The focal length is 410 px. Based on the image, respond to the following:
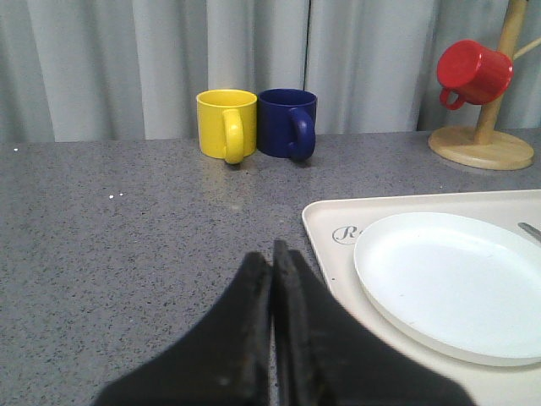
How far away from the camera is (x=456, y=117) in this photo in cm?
73.0

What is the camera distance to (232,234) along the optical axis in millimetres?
440

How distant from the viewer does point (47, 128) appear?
67.0cm

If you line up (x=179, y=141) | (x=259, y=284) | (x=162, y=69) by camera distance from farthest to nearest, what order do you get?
(x=179, y=141) > (x=162, y=69) > (x=259, y=284)

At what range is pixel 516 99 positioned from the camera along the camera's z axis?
730mm

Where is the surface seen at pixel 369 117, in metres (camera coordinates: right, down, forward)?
(0.167, -0.112, 0.704)

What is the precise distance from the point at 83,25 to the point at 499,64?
1.852 feet

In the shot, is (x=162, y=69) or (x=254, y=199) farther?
(x=162, y=69)

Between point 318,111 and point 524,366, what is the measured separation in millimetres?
463

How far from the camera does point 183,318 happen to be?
335 millimetres

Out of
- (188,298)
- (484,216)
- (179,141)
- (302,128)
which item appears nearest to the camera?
(188,298)

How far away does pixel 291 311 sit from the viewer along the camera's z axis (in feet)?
0.299

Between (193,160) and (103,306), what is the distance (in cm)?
29.2

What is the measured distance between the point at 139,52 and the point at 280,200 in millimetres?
310

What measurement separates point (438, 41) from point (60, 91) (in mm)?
585

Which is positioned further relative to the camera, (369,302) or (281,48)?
(281,48)

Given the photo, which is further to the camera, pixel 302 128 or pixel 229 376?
pixel 302 128

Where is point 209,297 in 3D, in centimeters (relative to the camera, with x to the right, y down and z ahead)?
(-5.3, 9.7, 35.6)

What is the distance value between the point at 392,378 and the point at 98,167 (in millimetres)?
577

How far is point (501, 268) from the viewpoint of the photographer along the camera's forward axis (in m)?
0.393

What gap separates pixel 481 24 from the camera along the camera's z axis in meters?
0.653

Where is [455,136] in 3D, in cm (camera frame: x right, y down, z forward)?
(29.6, -7.7, 67.2)

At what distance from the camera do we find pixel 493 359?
0.292m
